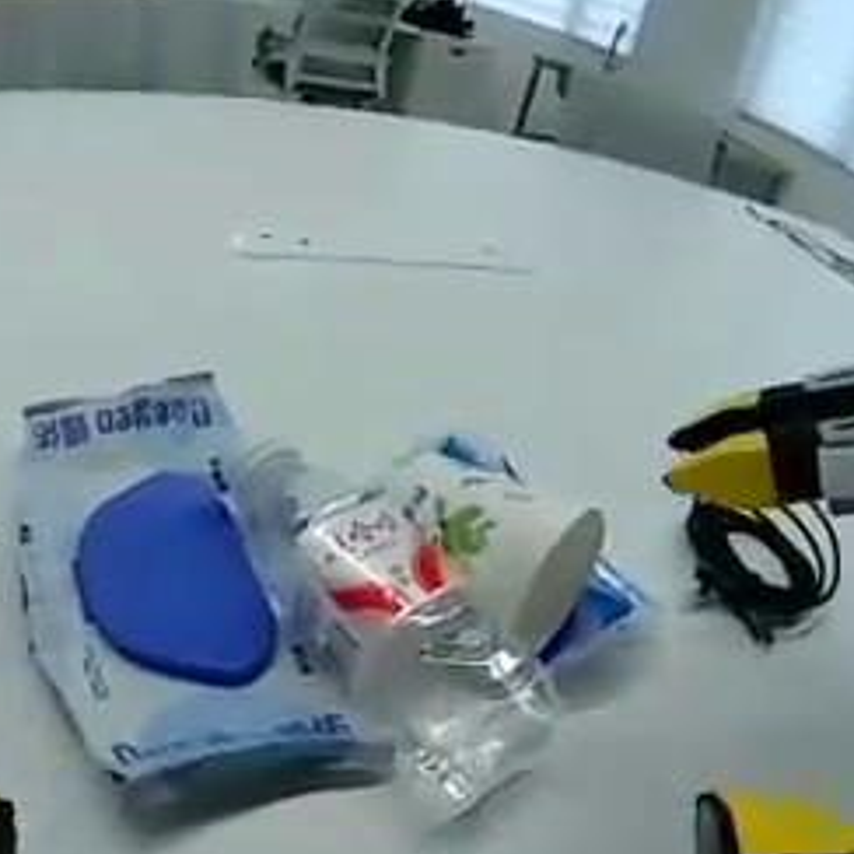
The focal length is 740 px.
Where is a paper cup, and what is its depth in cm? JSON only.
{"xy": [519, 544], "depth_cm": 27.5}
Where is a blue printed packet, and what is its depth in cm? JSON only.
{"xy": [271, 736], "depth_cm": 24.5}
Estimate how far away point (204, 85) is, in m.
1.087
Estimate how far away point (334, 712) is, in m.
0.268
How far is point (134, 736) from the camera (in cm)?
23.0
